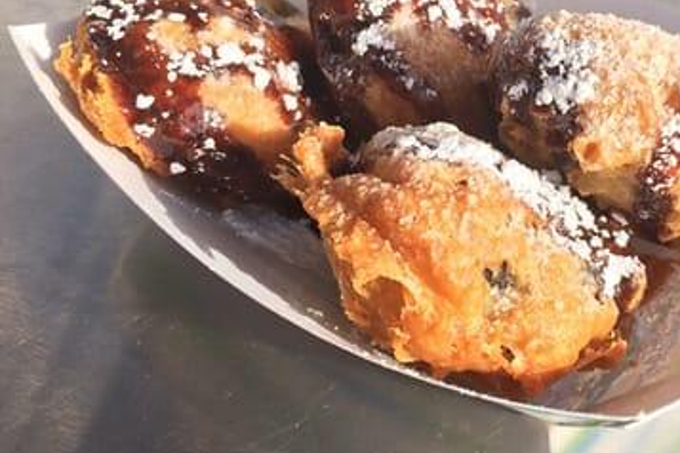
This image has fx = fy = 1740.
Quick question, how long is the golden brown fried dough ball at pixel 467,254?
1. 6 centimeters 2. 10 centimeters
1. 6 centimeters

